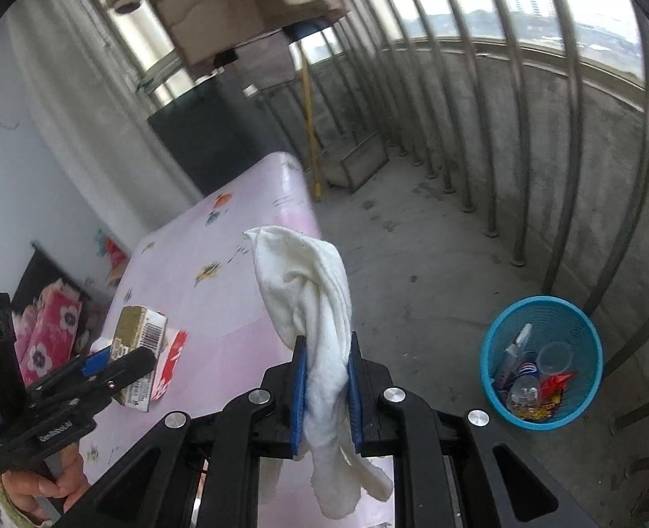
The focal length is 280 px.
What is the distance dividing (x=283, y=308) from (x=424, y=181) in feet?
3.852

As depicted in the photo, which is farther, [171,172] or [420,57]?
[171,172]

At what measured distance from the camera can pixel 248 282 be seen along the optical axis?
14.71 inches

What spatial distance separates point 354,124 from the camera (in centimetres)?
163.8

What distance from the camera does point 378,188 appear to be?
1233 mm

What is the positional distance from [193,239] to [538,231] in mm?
979

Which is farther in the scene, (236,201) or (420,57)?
(420,57)

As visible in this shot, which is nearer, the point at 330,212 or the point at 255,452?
the point at 255,452

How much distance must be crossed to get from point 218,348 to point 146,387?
0.173 m

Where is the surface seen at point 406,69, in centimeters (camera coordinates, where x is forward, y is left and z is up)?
(84.1, -31.6, 75.5)

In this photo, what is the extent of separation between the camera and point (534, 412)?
323 mm

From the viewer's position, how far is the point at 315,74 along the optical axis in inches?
53.79

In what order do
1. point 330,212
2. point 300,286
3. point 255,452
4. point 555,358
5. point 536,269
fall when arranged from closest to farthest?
point 255,452 → point 300,286 → point 555,358 → point 536,269 → point 330,212

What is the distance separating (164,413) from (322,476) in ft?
1.035

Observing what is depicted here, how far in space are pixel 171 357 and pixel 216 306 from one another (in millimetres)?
108

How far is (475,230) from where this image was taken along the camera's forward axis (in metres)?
0.839

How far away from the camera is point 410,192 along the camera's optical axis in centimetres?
111.5

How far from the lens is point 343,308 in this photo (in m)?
0.108

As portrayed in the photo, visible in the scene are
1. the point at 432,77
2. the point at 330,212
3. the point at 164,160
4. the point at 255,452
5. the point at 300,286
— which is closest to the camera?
the point at 255,452

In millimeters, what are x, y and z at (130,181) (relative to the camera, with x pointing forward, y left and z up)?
(839, 745, 327)

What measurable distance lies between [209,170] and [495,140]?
104.7cm

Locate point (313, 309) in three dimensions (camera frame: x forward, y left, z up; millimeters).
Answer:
(112, 4, -19)

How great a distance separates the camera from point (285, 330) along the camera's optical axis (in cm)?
12.5
